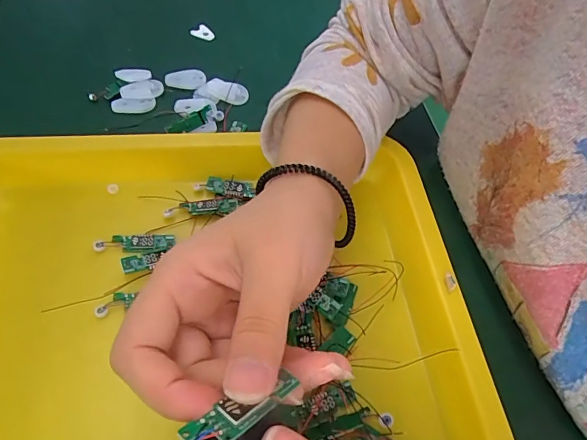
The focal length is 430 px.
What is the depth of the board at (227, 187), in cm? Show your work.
Endpoints: (205, 184), (254, 191)
Physical size ≈ 3.7 cm
Apparent size = √((254 - 205)² + (191 - 184)²) = 49 px
Depth = focal length · physical size / apparent size = 430 · 3.7 / 49 = 32.5 cm
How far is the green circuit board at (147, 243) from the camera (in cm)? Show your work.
Endpoints: (111, 243), (176, 243)
Physical size ≈ 4.4 cm
Apparent size = 176 - 111 = 65 px
Depth = focal length · physical size / apparent size = 430 · 4.4 / 65 = 29.1 cm
